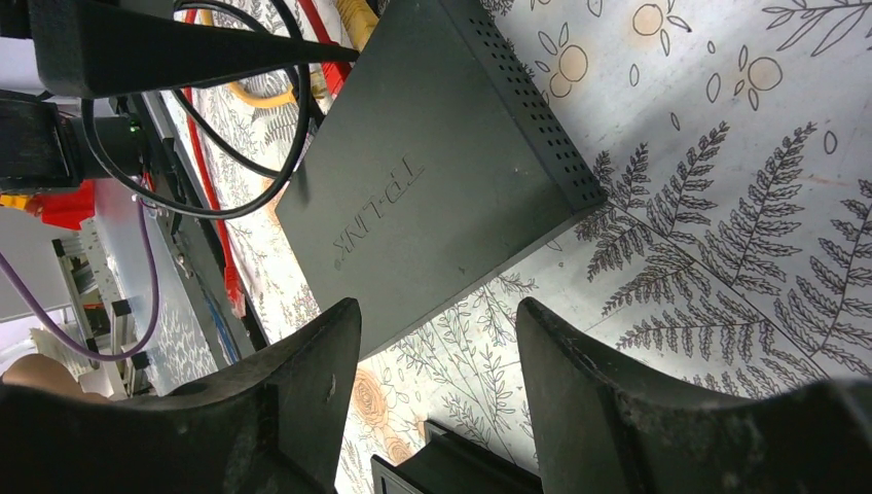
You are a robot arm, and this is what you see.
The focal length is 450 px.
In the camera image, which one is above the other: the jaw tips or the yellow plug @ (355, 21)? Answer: In the camera image, the yellow plug @ (355, 21) is above the jaw tips.
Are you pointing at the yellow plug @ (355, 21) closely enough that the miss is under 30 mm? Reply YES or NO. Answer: NO.
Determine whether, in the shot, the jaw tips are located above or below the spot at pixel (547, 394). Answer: The jaw tips appear above the spot at pixel (547, 394) in the shot.
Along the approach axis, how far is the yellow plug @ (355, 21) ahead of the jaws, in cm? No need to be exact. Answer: Looks like 12 cm.
